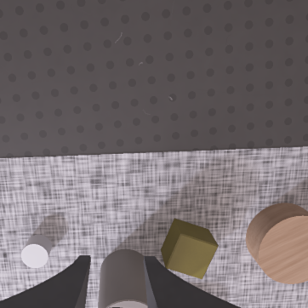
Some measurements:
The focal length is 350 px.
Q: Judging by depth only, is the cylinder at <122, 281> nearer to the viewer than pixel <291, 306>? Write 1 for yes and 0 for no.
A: 1
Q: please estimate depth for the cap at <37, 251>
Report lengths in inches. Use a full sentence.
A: Relative to the camera, the cap at <37, 251> sits at a depth of 9.7 in.
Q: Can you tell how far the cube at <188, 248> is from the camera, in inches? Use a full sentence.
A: Along the camera's viewing axis, the cube at <188, 248> is 9.7 in out.
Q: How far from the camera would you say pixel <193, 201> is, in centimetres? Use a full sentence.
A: Along the camera's viewing axis, pixel <193, 201> is 27.1 cm out.
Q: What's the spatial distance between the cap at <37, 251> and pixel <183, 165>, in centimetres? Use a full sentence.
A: Going straight from the cap at <37, 251> to pixel <183, 165> covers 12.8 cm.
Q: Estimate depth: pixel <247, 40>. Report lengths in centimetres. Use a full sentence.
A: The camera is separated from pixel <247, 40> by 25.0 cm.
